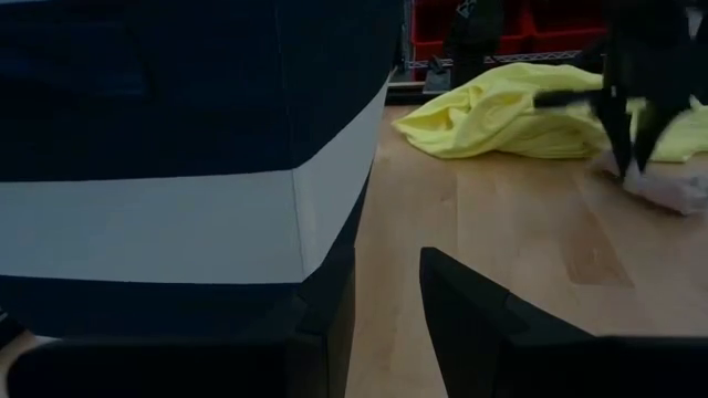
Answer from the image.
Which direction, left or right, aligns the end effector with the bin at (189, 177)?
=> left
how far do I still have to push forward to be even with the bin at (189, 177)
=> 1.9 inches
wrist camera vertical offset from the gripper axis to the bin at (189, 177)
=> up by 0.6 inches
